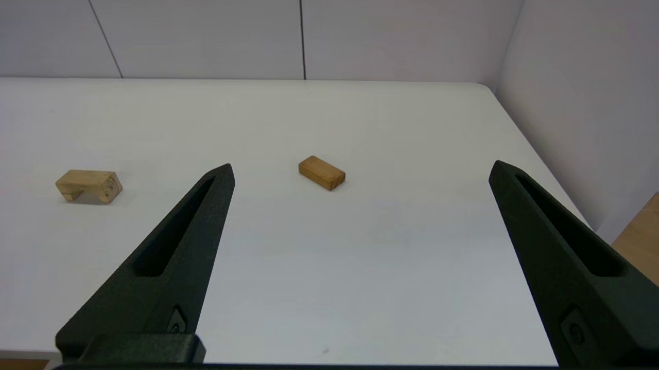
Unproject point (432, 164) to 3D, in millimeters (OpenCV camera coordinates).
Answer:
(140, -32, 458)

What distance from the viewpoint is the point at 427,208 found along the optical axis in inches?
15.32

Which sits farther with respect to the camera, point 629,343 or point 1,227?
point 1,227

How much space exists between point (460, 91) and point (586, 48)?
240mm

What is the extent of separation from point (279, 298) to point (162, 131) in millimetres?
377

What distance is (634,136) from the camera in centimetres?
34.7

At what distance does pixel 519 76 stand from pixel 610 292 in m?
0.601

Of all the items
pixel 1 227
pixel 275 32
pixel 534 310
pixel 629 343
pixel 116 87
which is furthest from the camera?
pixel 116 87

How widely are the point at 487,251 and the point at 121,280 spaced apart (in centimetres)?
34.0

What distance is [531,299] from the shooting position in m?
0.297

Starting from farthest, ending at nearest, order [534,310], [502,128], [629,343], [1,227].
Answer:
[502,128] > [1,227] > [534,310] > [629,343]

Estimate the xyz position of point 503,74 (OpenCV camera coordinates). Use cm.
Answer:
(32.8, -21.4, 62.8)

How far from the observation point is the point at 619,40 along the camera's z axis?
368 mm

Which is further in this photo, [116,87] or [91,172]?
[116,87]

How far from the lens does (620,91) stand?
365 mm

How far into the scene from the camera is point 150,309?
6.8 cm

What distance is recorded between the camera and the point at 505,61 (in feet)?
2.017

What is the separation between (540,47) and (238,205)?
508mm

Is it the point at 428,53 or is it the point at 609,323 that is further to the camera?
the point at 428,53

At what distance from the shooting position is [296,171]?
448mm

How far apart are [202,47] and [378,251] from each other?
1.734 ft

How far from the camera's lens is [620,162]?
0.362 m

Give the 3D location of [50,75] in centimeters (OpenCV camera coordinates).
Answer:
(-57.9, -23.2, 68.2)
